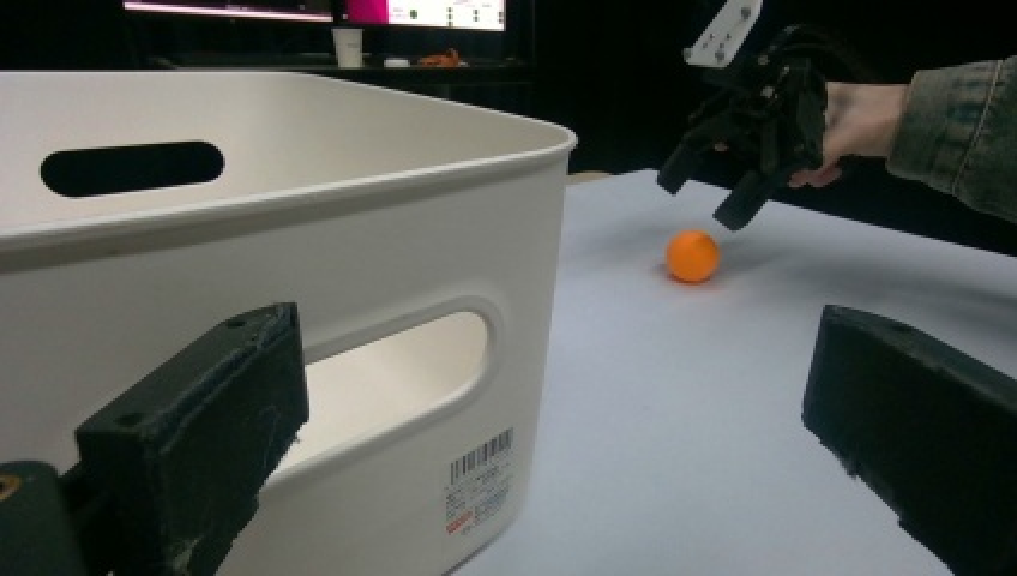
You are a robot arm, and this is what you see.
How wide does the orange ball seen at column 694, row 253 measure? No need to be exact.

4 centimeters

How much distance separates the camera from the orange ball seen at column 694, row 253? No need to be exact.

40 centimeters

